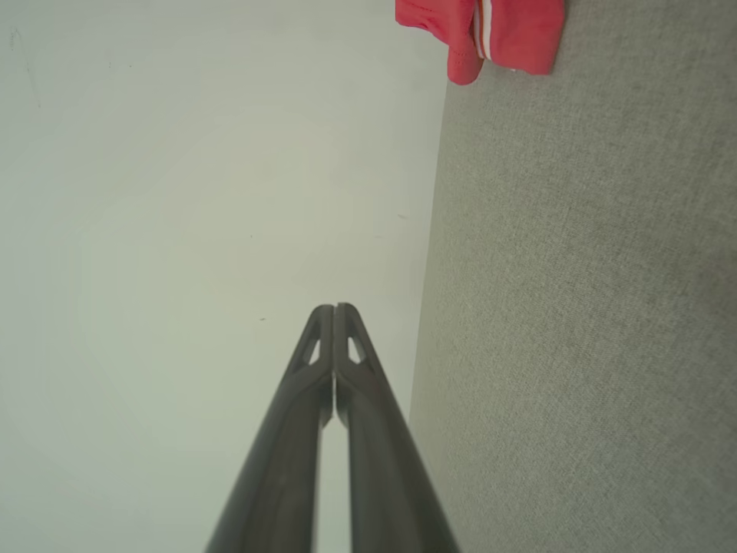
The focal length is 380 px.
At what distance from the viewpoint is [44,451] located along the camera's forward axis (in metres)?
0.748

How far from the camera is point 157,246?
585 mm

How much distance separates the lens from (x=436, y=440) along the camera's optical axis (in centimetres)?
40.5

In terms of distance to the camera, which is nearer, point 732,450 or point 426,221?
point 732,450

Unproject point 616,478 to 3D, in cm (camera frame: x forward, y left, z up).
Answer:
(16.1, -11.0, -8.9)

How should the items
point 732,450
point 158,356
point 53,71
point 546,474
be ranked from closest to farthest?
point 732,450 → point 546,474 → point 53,71 → point 158,356

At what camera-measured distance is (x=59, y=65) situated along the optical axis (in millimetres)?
480

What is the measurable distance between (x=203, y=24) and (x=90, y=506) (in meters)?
0.955

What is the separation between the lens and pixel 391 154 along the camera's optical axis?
1.824 ft

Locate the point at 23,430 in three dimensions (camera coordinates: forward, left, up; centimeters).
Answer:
(72.5, 74.8, -33.1)

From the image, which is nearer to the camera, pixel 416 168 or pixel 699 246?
pixel 699 246

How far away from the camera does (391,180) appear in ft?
1.874

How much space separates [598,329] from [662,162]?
0.073 meters

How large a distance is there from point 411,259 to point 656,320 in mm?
484

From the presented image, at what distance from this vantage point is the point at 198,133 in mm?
527

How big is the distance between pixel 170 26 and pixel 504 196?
1.587ft

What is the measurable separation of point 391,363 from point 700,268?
1.981 feet

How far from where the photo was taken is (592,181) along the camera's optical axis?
177mm

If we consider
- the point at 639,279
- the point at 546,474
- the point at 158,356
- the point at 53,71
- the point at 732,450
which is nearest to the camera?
the point at 732,450

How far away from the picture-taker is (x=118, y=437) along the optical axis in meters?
0.703

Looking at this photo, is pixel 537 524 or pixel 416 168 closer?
pixel 537 524

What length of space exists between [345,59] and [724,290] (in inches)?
19.64

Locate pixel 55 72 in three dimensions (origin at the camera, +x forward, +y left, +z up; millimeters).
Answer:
(482, 418, 274)
